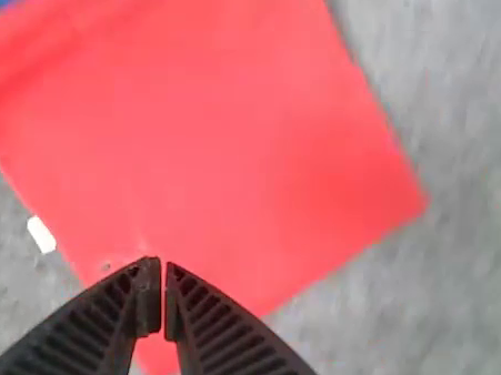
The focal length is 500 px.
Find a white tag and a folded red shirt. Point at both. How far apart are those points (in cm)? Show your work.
White tag: at (39, 236), depth ≈ 23.1 cm
Folded red shirt: at (176, 124), depth ≈ 22.5 cm
Gap in the image plane ≈ 8.1 cm
Depth gap = 23.1 - 22.5 = 0.6 cm
Straight-line distance = √(gap in the image plane² + depth gap²) = √(8.1² + 0.6²) = 8.1 cm
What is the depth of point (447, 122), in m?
0.232
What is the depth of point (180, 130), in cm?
22.6
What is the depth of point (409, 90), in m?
0.228
